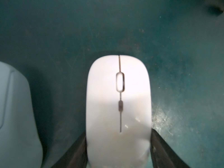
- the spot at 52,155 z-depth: 10.0 cm
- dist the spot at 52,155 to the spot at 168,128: 12.5 cm
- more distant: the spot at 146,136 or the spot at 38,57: The spot at 38,57
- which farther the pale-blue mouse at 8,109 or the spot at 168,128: The spot at 168,128
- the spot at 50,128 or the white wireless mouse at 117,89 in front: The white wireless mouse at 117,89
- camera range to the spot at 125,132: 7.3 cm
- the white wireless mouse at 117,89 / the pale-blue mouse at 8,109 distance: 8.0 cm
